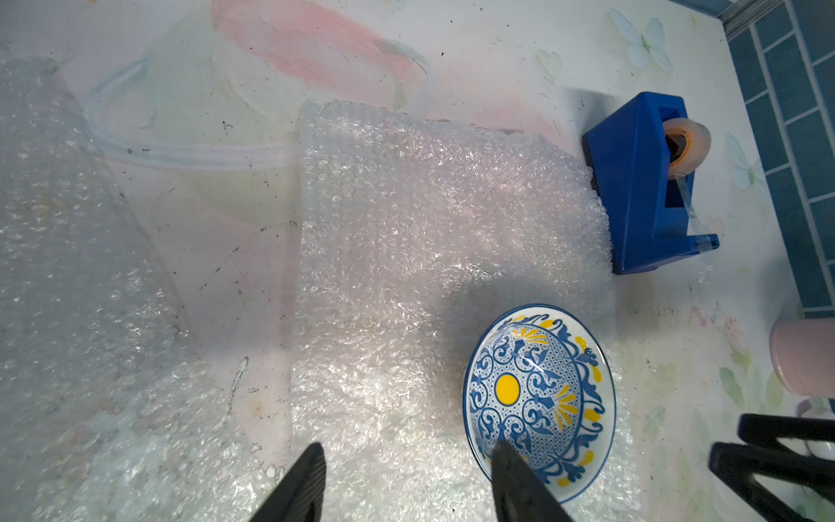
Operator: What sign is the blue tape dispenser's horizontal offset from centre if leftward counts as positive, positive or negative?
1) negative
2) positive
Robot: 1
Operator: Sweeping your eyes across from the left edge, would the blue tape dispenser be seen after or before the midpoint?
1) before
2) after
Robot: 2
